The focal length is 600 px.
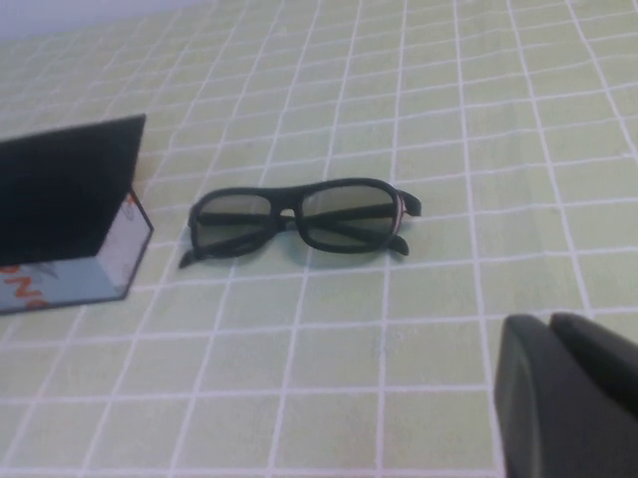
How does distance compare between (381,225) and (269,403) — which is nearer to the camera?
(269,403)

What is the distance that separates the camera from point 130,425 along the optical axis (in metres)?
0.313

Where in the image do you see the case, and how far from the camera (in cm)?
(65, 213), 39.2 cm

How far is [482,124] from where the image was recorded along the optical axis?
1.409 ft

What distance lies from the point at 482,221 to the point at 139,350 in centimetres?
21.3

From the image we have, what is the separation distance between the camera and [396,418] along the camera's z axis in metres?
0.274

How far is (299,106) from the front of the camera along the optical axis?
1.701ft

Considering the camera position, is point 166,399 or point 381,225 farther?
point 381,225

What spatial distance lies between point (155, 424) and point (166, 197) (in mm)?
206

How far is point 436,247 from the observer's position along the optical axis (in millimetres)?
349

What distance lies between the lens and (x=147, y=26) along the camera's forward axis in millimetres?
786

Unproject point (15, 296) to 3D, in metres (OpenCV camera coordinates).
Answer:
(-0.192, 0.028, 0.389)

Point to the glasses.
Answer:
(298,219)

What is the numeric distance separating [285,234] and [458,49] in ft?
0.834

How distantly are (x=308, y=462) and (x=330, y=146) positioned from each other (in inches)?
10.16

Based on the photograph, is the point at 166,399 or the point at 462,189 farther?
the point at 462,189

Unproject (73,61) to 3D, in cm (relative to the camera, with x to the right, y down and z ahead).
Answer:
(-30.4, -23.9, 76.2)

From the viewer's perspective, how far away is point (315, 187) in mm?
385

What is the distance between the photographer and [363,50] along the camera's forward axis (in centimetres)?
56.9
